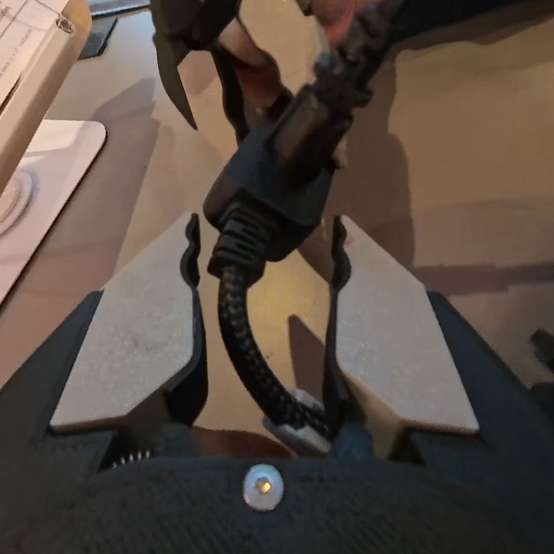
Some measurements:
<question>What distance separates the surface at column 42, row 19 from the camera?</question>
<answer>around 24.2 centimetres</answer>
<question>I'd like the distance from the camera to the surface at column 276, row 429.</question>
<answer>around 9.7 centimetres</answer>
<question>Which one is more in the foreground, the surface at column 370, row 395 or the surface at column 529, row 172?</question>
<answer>the surface at column 370, row 395</answer>
